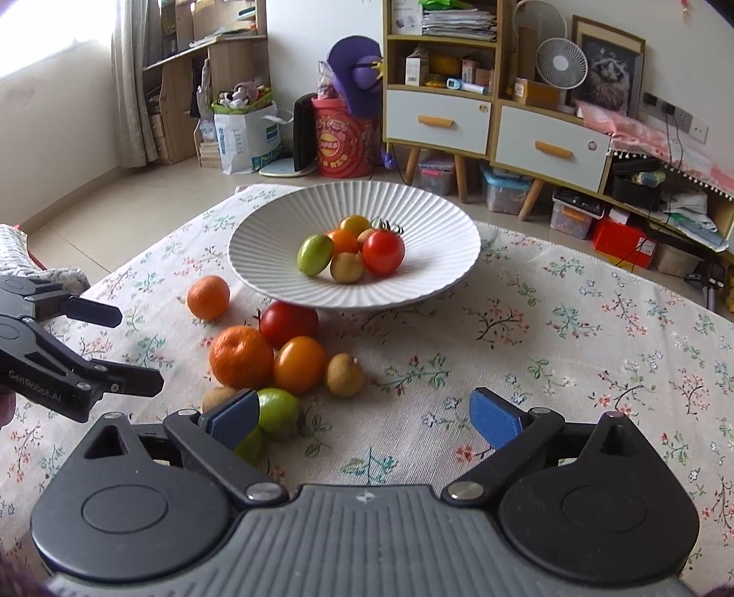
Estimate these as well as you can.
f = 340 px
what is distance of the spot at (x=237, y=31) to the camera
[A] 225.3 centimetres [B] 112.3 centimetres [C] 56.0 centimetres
B
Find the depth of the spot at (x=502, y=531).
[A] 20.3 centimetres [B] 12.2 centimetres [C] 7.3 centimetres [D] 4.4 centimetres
D
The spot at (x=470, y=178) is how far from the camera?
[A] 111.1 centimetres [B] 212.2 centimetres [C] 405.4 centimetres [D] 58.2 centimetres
A
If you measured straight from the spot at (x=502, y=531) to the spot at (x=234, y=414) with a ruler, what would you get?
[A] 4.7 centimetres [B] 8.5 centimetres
B
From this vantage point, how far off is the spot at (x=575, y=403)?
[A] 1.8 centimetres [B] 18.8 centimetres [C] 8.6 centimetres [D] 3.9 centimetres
B
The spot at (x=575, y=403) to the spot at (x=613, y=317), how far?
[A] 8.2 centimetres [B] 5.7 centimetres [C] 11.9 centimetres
C
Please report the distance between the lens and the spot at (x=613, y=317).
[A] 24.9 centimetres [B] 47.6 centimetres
A
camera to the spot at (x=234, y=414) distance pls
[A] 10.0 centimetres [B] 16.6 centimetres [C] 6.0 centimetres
A
